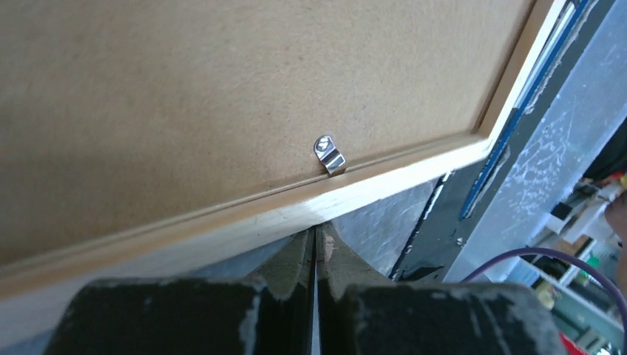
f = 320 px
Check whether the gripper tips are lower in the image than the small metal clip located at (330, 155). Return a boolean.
True.
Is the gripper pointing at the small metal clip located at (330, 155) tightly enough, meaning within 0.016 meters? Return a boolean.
False
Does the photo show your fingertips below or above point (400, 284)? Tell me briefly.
The fingertips appear above point (400, 284) in the photo.
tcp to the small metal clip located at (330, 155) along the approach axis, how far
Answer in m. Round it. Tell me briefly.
0.01 meters from the fingertips.
